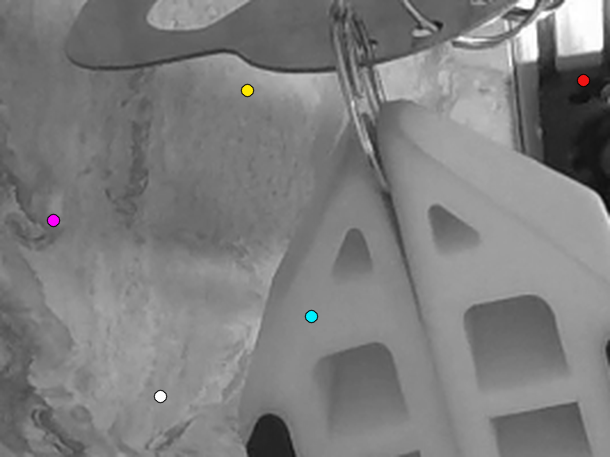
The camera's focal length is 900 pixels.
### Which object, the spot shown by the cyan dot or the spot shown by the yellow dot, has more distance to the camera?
the spot shown by the yellow dot

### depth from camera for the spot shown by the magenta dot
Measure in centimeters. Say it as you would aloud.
fifty-one centimetres

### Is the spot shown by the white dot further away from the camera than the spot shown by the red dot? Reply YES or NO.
YES

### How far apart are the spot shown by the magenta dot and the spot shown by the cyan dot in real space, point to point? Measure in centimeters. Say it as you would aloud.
forty-two centimetres

